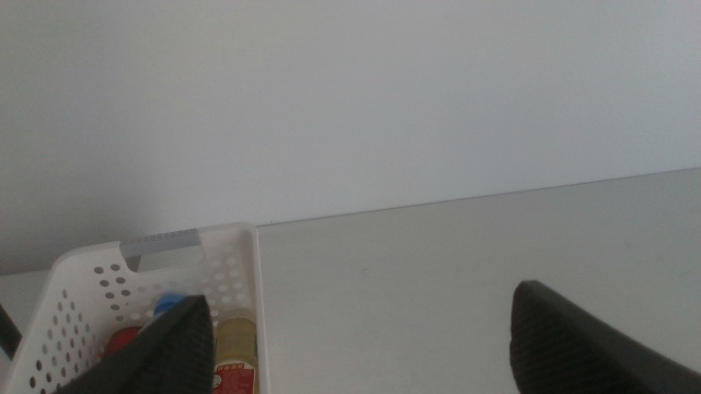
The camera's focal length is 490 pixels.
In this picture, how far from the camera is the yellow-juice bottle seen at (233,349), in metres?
Roughly 0.475 m from the viewpoint.
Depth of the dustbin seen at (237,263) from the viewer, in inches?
19.3 in.
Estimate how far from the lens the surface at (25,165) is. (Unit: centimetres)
The camera is 58.7 cm from the surface at (25,165).
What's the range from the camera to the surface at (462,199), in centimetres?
About 71.8 cm.
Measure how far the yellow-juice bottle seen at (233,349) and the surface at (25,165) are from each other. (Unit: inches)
Roughly 13.7 in in a straight line.
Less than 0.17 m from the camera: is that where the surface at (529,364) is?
Yes
